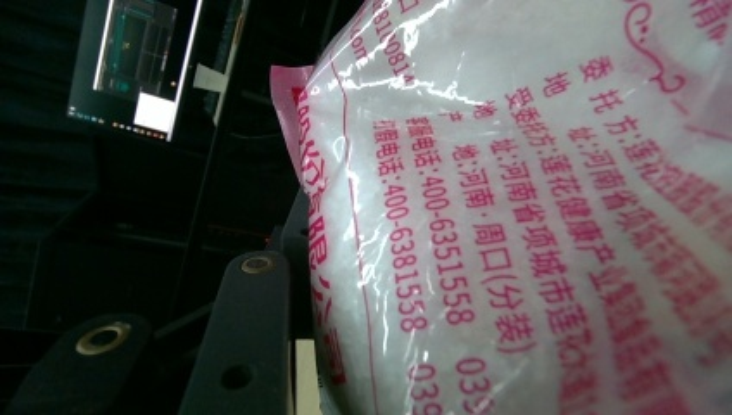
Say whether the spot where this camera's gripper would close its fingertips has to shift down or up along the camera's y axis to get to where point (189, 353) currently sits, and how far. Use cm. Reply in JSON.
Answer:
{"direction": "down", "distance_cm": 2.4}

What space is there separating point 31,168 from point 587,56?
2.949m

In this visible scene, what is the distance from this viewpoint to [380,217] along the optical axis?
7.5cm

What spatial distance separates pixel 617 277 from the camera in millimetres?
64

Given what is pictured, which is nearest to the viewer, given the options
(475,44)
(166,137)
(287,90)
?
(475,44)

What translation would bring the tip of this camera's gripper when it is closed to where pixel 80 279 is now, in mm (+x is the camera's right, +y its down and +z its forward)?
(-1246, 307, 1495)

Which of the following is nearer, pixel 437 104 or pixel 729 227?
pixel 729 227

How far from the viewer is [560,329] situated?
0.062 meters

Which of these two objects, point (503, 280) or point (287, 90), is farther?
point (287, 90)

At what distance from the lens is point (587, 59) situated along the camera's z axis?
0.076 metres

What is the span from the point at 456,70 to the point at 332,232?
0.150ft

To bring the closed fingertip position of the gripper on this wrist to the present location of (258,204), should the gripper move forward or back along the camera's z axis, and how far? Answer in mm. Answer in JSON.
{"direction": "forward", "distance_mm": 1554}

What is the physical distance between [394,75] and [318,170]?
1.13 inches

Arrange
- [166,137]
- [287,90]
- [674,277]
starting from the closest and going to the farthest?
[674,277] < [287,90] < [166,137]

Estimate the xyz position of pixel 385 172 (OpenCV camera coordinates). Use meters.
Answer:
(0.004, -0.008, 0.079)

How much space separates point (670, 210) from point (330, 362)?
2.70 inches

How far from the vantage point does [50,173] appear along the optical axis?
2.237 metres

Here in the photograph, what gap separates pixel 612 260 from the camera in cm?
6.5

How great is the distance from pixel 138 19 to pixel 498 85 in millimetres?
2193

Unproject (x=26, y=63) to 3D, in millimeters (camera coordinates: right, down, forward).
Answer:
(-1904, -811, 2090)

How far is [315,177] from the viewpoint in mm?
87

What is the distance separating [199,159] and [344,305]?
2226mm

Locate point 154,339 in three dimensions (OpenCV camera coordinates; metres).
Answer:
(-0.035, 0.022, 0.061)

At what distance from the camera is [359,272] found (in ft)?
0.243

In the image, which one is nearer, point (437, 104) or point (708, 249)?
point (708, 249)

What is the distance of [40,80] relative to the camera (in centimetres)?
212.5

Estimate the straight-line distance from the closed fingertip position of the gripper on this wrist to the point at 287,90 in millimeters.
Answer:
52
